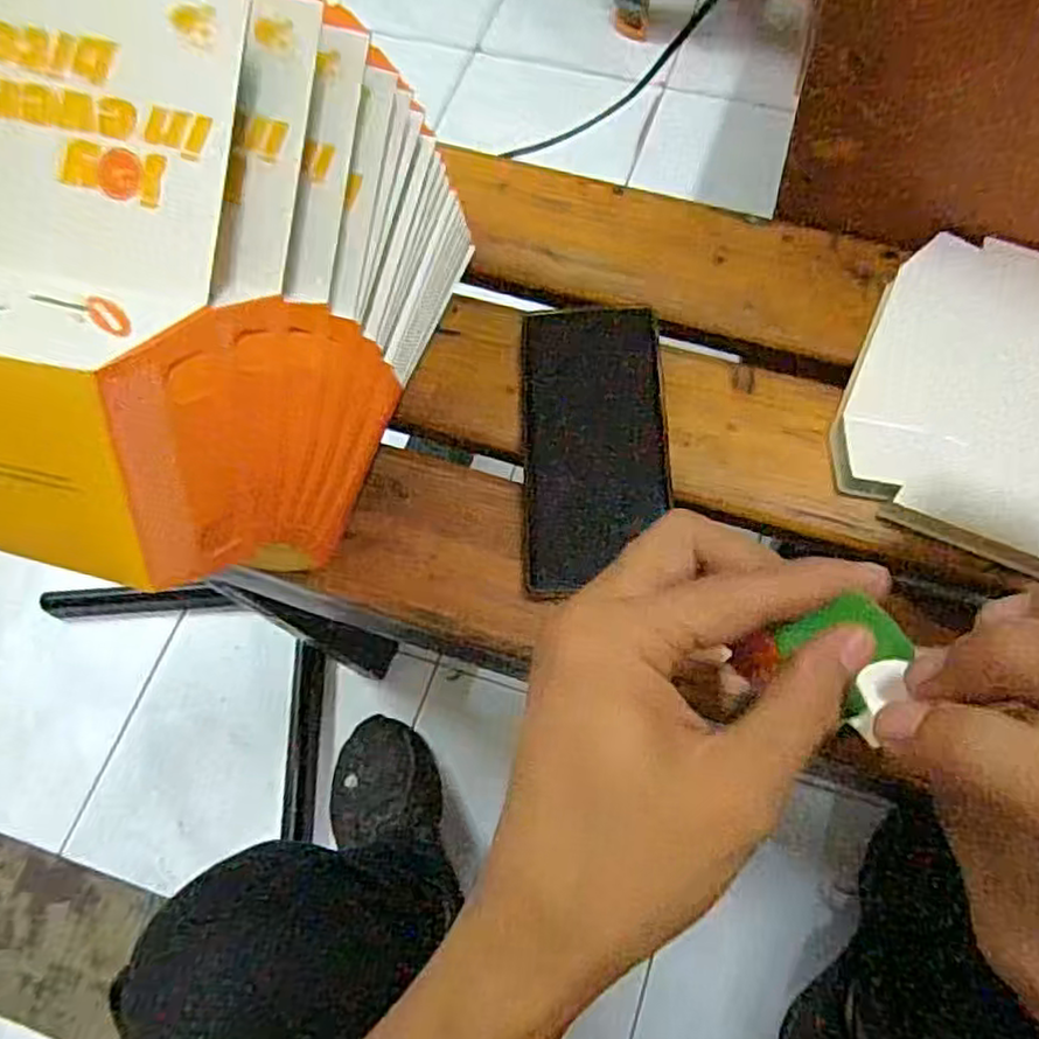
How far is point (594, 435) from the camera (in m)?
0.405
